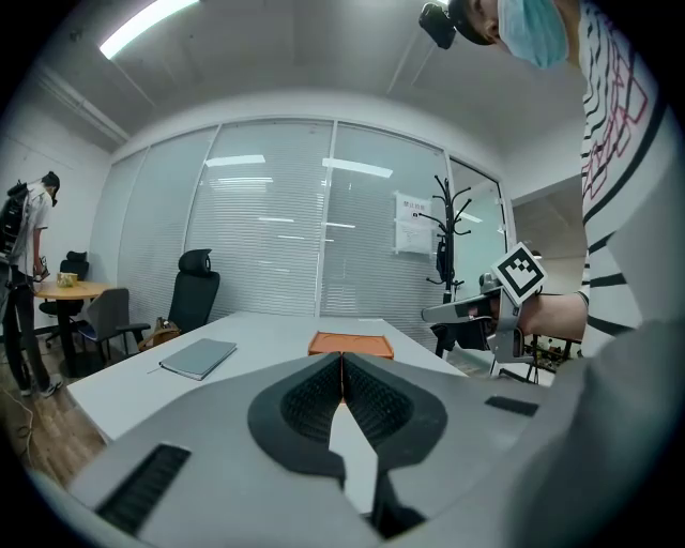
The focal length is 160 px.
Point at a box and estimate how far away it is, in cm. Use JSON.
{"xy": [350, 344], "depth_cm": 49.3}
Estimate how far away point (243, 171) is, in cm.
103.4
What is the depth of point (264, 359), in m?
0.461
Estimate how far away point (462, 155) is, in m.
1.309
